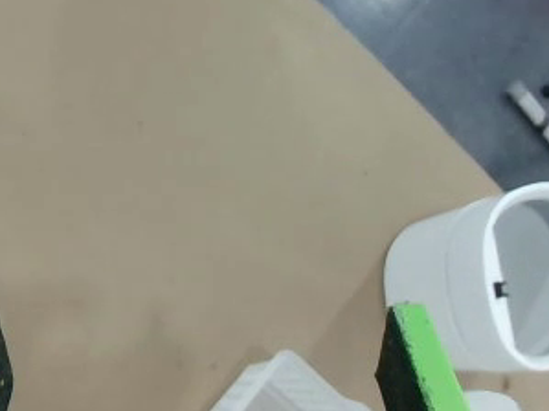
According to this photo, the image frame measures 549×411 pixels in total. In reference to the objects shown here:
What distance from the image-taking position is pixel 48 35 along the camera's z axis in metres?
0.492

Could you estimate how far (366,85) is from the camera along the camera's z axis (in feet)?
1.932

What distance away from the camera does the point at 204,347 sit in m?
0.492

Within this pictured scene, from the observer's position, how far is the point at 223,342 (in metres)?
0.498

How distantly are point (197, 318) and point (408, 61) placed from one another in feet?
4.529

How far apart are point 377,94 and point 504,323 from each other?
0.807ft

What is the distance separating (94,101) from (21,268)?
14.0cm

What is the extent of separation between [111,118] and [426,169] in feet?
0.928

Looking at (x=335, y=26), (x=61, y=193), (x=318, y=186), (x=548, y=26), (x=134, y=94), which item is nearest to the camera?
(x=61, y=193)

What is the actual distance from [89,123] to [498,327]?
1.090 ft

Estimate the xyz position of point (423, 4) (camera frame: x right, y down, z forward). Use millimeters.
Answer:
(426, -554, 1788)

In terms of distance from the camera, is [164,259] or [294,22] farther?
[294,22]

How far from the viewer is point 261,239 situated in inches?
20.66

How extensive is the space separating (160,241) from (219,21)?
19.4 cm

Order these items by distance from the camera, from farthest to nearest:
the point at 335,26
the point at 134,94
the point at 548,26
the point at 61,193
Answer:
the point at 548,26, the point at 335,26, the point at 134,94, the point at 61,193

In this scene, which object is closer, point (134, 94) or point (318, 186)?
point (134, 94)

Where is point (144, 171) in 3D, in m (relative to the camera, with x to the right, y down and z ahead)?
(-0.099, -0.025, 0.500)

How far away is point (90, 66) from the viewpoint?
500mm

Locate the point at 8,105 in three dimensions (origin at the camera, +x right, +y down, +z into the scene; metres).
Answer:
(-0.200, -0.073, 0.470)

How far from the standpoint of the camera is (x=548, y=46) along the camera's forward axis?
196.3cm

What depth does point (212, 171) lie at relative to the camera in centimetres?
52.0

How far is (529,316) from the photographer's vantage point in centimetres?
54.9
